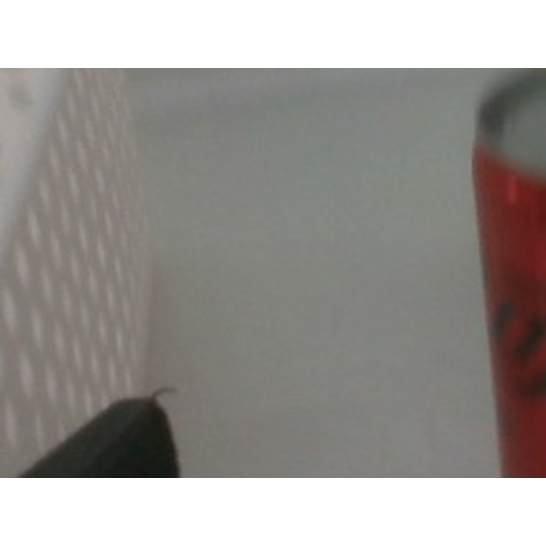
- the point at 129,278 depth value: 15.3 inches
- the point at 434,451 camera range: 14.2 inches
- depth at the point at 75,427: 11.4 inches
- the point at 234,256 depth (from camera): 18.5 inches
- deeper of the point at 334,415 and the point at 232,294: the point at 232,294
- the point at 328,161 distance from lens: 20.6 inches
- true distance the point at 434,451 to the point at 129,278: 4.4 inches
